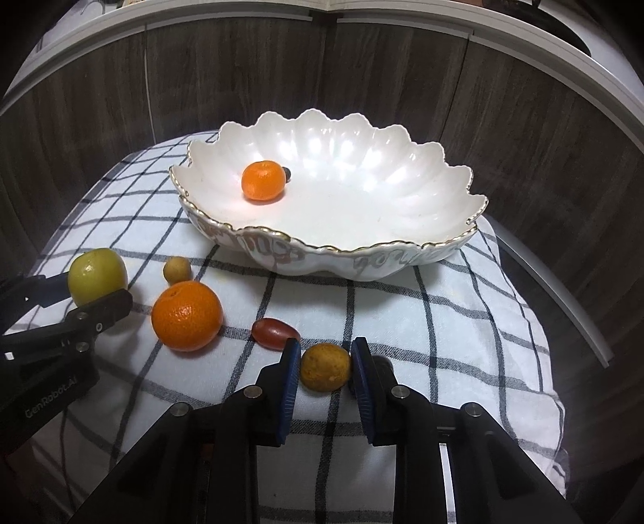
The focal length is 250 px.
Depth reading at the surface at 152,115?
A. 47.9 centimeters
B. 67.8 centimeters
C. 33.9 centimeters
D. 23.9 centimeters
C
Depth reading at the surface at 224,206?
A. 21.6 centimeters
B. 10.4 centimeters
A
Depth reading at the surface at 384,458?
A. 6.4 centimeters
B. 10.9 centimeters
B
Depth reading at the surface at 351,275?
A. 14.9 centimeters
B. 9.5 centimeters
A
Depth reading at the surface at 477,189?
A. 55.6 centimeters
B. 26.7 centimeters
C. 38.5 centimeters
C
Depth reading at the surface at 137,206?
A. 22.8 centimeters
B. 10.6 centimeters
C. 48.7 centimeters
A
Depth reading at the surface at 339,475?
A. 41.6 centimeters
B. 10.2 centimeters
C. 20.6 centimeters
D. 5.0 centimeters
B
